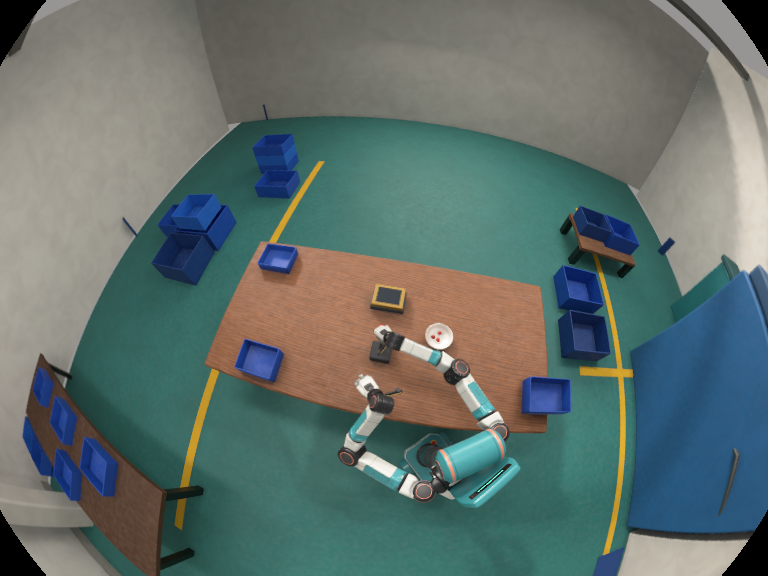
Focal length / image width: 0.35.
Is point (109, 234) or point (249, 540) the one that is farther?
point (109, 234)

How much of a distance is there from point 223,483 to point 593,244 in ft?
16.029

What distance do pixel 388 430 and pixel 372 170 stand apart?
3500 mm

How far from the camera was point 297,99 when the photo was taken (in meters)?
4.732

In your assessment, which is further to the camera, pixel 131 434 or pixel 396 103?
pixel 396 103

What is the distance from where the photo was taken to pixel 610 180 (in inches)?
169.84

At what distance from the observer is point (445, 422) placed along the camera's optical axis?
4.465 feet

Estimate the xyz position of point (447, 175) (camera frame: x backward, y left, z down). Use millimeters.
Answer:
(-3797, -979, -1734)

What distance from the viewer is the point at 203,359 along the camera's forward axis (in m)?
2.267

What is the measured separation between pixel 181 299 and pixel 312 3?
5.533 metres

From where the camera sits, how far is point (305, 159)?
13.273 ft

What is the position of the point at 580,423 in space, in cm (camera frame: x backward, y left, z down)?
(-192.8, -197.0, 135.8)

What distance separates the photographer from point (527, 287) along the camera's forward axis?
1834mm

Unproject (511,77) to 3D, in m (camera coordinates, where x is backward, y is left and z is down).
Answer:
(-3.532, -2.405, -3.970)

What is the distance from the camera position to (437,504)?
1660 mm

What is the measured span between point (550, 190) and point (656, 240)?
2.846 meters

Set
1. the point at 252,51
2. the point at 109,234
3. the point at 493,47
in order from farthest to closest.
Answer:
the point at 252,51 → the point at 493,47 → the point at 109,234

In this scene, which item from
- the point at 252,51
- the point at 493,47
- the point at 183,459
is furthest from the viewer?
the point at 252,51

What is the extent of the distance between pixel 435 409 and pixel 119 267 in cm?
506.3

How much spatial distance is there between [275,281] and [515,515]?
9.300 ft

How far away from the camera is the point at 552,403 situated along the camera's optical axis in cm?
137.0

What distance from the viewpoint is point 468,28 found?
293.1 cm
